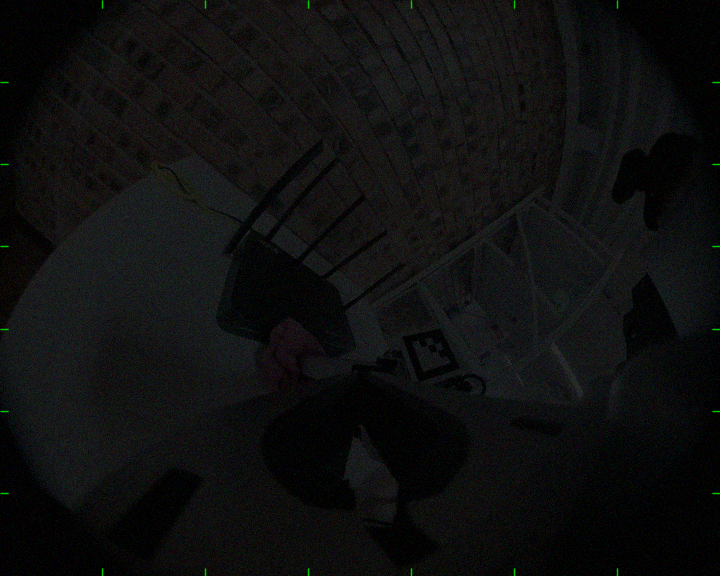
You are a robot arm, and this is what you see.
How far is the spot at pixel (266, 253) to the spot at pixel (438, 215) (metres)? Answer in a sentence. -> The distance is about 0.677 meters.
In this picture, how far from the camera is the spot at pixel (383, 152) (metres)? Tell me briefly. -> Estimated at 0.415 meters.
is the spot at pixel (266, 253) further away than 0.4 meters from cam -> no
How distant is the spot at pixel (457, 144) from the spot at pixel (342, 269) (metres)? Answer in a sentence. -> I'd say 0.647 meters.
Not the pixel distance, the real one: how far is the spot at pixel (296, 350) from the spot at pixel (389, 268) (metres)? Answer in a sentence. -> I get 0.674 meters.
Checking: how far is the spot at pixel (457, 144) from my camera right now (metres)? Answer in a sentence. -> I'd estimate 0.438 meters.
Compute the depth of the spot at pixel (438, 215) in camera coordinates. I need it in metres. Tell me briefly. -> Estimated at 0.654 meters.
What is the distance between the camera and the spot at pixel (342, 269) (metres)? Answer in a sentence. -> The spot at pixel (342, 269) sits about 0.711 meters away.
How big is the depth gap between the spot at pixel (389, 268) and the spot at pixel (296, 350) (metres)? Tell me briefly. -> Just about 0.613 meters.
